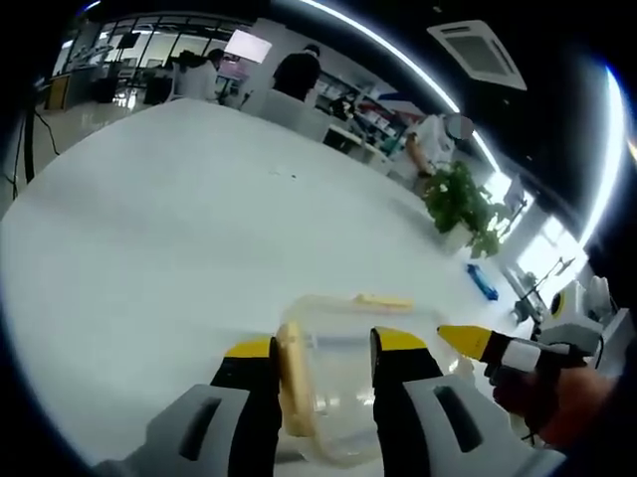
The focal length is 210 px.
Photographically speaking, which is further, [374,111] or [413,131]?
[374,111]

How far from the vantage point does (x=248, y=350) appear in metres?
0.086

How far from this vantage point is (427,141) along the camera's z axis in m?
1.263

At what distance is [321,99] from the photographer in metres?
3.997

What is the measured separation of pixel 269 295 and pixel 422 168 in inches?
55.19

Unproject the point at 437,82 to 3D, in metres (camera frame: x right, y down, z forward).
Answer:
(2.102, -2.898, 2.691)

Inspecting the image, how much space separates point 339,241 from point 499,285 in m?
1.132

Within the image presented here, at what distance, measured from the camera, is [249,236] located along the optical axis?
0.245 m

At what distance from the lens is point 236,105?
3369 millimetres

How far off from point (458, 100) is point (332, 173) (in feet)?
13.927

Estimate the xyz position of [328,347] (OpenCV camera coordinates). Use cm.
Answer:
(0.4, 10.4, 18.2)

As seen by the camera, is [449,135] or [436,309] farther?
[449,135]

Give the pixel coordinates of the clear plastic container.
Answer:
(343, 383)

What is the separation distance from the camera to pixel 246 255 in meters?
0.220

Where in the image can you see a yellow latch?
(290, 376)

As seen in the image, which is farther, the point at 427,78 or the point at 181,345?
the point at 427,78

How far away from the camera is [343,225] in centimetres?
39.7

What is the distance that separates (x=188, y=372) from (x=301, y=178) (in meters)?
0.442

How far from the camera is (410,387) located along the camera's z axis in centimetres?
5.5

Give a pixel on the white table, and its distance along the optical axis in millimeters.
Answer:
(179, 229), 193 millimeters
